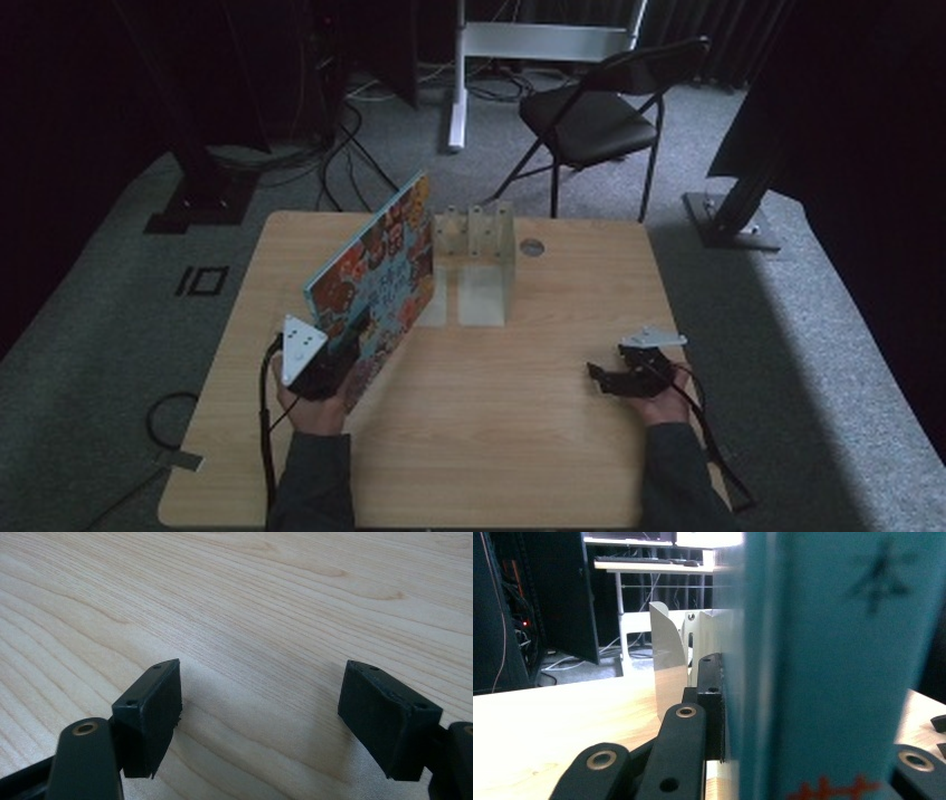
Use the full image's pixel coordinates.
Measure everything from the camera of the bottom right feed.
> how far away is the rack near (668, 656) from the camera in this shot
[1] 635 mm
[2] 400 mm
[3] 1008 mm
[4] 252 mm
[4]
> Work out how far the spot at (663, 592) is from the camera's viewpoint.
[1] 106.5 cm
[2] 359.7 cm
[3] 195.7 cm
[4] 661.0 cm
[3]
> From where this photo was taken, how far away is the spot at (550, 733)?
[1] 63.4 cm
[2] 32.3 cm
[2]
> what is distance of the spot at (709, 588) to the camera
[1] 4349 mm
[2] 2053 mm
[2]
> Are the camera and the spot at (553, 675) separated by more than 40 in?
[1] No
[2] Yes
[2]
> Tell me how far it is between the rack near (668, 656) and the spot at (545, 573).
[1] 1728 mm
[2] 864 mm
[1]
